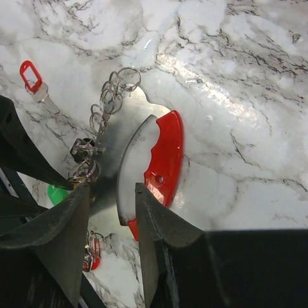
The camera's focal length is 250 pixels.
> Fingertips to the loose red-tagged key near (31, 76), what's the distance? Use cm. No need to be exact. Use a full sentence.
The gap from the gripper tips to the loose red-tagged key near (31, 76) is around 23 cm.
